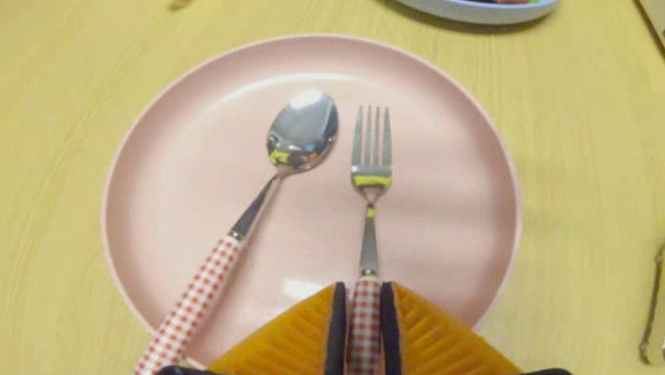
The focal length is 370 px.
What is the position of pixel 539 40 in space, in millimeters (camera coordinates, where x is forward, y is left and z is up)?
(237, -163, 128)

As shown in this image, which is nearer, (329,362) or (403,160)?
(329,362)

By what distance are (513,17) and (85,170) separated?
0.32 metres

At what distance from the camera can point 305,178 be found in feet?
0.61

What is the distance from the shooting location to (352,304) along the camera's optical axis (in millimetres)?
149

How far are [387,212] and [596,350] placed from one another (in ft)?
0.47

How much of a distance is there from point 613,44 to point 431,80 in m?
0.21

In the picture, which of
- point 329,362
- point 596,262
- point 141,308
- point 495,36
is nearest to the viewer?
point 329,362

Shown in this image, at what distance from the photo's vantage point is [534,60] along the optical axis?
0.748 feet

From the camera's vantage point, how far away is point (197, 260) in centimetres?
16.6

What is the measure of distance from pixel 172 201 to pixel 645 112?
12.91 inches

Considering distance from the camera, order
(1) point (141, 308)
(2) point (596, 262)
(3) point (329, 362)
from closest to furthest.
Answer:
(3) point (329, 362) < (1) point (141, 308) < (2) point (596, 262)

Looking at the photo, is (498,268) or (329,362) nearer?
(329,362)

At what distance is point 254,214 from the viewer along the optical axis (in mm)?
173

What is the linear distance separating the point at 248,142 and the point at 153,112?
0.188 ft

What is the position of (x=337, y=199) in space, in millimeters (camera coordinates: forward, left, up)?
(182, -2, -7)

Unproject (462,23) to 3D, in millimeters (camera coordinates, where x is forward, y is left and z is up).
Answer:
(246, -99, 143)

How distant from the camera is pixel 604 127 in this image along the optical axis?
20.0 centimetres

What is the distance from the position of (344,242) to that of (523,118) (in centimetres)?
14.2

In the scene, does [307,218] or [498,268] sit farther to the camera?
[307,218]

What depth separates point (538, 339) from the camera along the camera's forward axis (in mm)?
145

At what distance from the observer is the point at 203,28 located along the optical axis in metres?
0.25

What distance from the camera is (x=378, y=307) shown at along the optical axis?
0.466 feet
